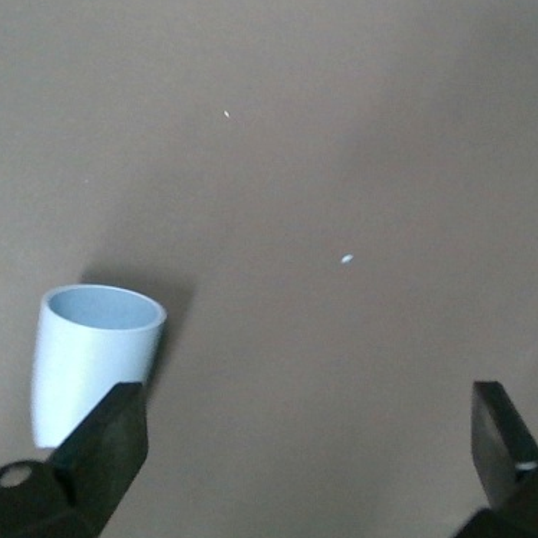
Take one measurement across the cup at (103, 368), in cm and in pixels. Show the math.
Actual size ≈ 7.8 cm
Edge pixels: (33, 361), (149, 374)
Size in pixels = sqrt((149 - 33)^2 + (374 - 361)^2) = 117 px
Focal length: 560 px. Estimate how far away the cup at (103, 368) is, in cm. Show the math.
Depth = focal length * actual size / size in pixels = 560 * 7.8 / 117 = 37.3 cm
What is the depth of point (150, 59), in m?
0.414
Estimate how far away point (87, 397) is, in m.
0.377
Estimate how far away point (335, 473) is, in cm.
47.6
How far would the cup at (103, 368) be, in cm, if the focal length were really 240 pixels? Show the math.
Depth = focal length * actual size / size in pixels = 240 * 7.8 / 117 = 16.0 cm
